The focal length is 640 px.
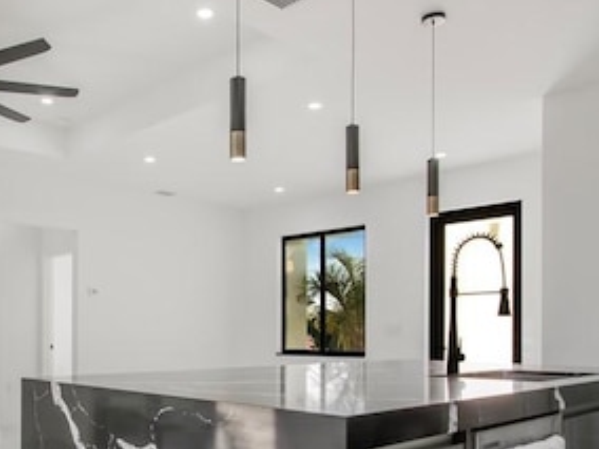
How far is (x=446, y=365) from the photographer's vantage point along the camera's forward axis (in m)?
3.34

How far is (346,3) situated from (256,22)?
48cm

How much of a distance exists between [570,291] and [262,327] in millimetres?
4433

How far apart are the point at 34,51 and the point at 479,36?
2.41m

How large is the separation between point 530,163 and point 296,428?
18.4 ft

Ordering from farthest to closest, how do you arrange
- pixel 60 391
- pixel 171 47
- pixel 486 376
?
pixel 171 47, pixel 486 376, pixel 60 391

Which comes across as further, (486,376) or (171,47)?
(171,47)

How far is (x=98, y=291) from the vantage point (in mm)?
6915

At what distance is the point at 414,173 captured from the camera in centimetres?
716

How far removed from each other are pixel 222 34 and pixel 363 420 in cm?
329

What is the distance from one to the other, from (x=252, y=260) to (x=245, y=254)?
0.15 metres

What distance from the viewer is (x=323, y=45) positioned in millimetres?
3843

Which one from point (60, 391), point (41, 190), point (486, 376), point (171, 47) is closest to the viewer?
point (60, 391)

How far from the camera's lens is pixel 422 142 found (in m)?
5.95

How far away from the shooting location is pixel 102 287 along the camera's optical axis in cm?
698

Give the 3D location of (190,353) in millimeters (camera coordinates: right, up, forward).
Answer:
(-1395, -1646, 7985)

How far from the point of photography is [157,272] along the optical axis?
25.0 feet

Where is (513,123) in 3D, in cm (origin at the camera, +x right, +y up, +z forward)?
(159, 74, 555)

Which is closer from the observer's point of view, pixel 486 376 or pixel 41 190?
pixel 486 376

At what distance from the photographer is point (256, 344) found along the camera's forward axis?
27.6 feet

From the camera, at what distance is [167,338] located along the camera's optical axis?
25.2 ft

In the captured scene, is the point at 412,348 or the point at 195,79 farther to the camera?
the point at 412,348

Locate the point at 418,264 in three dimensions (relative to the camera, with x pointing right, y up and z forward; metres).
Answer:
(1.19, -0.46, 7.11)
